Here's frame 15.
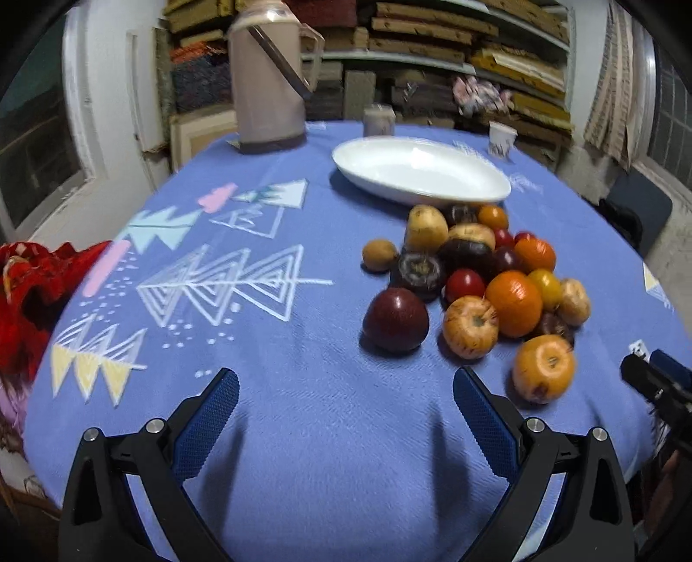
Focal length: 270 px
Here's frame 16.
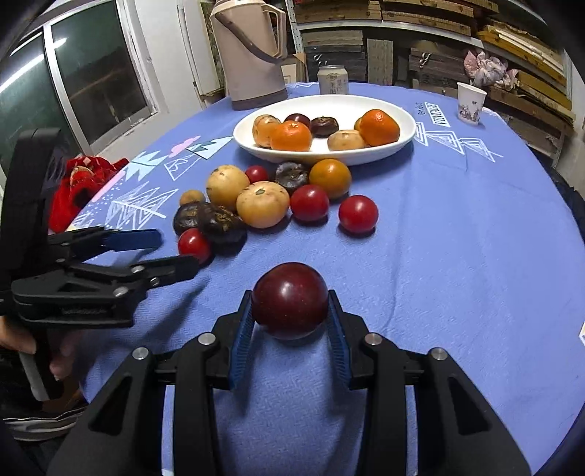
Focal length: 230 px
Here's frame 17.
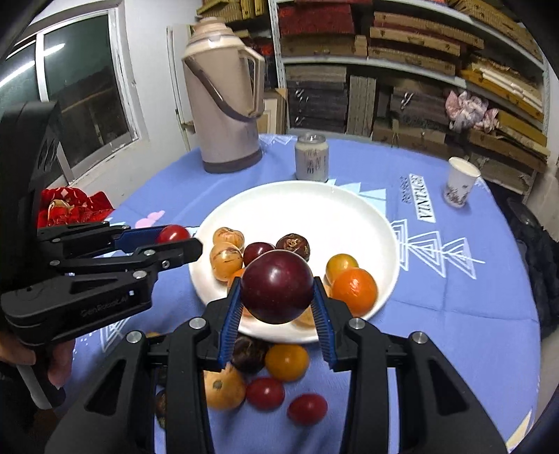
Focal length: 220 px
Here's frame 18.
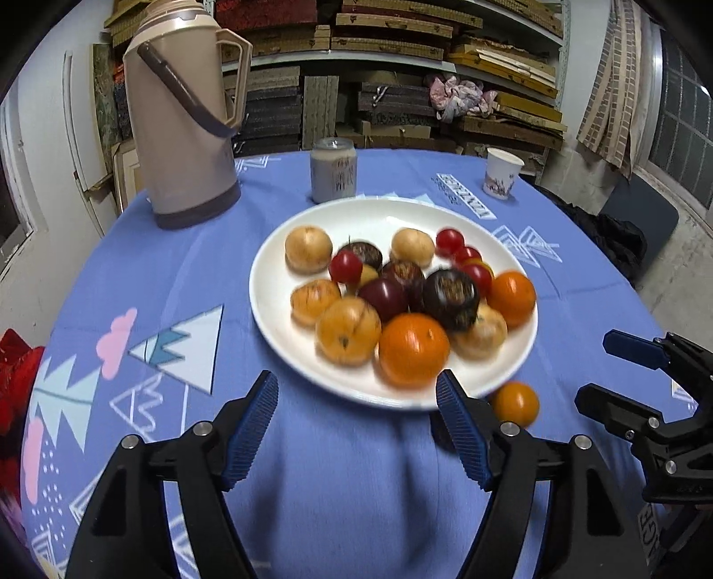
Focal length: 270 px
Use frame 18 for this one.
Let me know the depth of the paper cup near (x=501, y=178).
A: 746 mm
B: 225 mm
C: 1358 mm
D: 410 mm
D: 410 mm
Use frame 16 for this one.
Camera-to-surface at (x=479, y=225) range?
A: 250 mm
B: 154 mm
B: 154 mm
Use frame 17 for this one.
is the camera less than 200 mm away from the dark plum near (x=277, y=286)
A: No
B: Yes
B: Yes
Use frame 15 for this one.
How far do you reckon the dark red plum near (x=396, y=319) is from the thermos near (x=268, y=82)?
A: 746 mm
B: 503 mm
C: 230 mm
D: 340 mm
B: 503 mm
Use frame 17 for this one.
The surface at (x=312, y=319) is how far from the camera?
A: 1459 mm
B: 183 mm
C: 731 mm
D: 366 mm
B: 183 mm
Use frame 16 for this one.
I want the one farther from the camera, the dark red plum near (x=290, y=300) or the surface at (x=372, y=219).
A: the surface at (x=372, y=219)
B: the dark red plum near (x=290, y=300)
A: the surface at (x=372, y=219)
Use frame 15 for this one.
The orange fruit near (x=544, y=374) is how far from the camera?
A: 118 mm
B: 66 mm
A: 118 mm
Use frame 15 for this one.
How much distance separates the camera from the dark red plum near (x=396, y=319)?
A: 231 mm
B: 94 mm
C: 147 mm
C: 147 mm
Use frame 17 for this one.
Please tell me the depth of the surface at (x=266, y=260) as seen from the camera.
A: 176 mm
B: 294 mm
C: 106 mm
C: 106 mm
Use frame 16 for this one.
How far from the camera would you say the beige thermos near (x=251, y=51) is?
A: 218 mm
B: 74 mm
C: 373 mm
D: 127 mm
C: 373 mm
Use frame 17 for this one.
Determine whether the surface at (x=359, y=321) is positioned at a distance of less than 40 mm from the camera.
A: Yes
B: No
B: No
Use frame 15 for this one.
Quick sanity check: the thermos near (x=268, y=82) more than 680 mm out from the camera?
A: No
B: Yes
A: No
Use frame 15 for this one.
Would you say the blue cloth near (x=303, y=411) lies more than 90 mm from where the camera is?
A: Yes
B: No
A: Yes
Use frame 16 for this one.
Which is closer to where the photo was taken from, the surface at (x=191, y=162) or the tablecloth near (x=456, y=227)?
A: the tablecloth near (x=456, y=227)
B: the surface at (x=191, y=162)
A: the tablecloth near (x=456, y=227)
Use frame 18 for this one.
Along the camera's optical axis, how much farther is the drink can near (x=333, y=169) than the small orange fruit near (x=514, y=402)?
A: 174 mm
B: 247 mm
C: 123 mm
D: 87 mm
A: 174 mm
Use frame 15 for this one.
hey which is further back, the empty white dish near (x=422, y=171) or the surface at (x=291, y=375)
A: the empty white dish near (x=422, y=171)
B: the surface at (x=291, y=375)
A: the empty white dish near (x=422, y=171)
